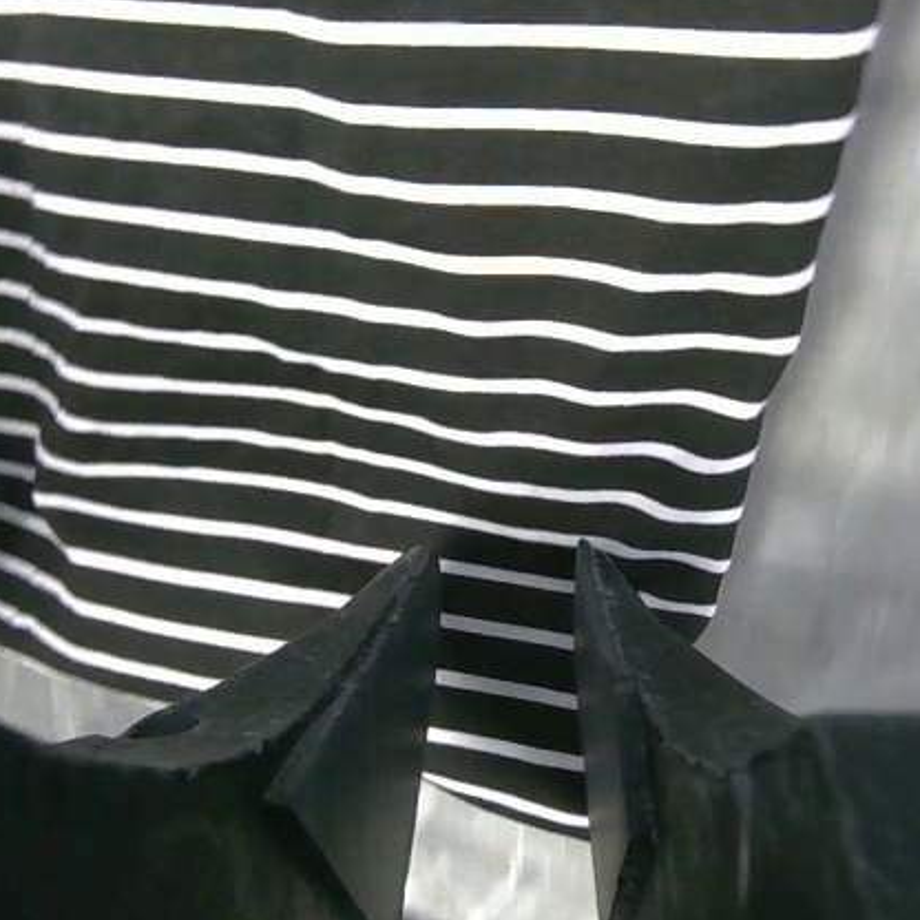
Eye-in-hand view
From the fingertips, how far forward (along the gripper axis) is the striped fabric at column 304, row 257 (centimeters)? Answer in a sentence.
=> Projected onto the approach axis, the distance from the fingertips to the striped fabric at column 304, row 257 comes to 3.8 centimeters.
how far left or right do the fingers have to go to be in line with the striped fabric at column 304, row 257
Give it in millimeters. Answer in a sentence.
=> The lateral shift required before the jaws line up with the striped fabric at column 304, row 257 is 34 millimeters to the left.
